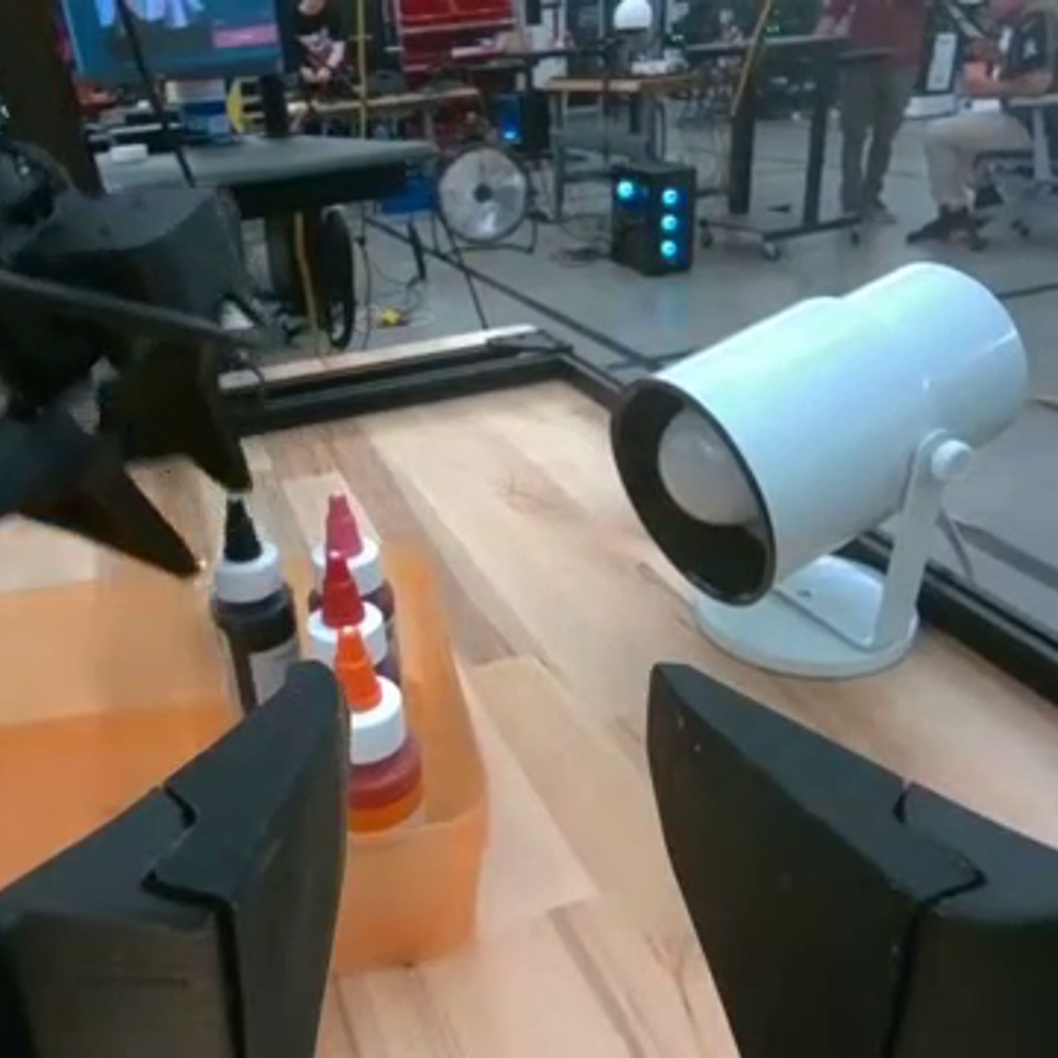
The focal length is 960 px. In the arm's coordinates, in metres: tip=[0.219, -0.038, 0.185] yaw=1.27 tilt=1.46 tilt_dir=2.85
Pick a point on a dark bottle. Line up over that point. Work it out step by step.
Dark bottle: at (248, 601)
Where the gripper would land: below the picture
Error right in the picture ~ -0.081 m
Error up in the picture ~ 0.237 m
Picture right, in the arm's axes = (cos(yaw), sin(yaw)) = (cos(1.27), sin(1.27)) = (0.296, 0.955)
Picture up, in the arm's axes = (-sin(yaw), cos(yaw)) = (-0.955, 0.296)
Move = error right * picture right + error up * picture up = -0.081 * (0.296, 0.955) + 0.237 * (-0.955, 0.296) = (-0.250, -0.007) m
New position = tip + move = (0.219, -0.038) + (-0.250, -0.007) = (-0.031, -0.045) m
Length of the move = sqrt((-0.250)**2 + (-0.007)**2) = 0.250 m
Lined up to begin with (within 0.02 m)? 0.250 >= 0.02, so no
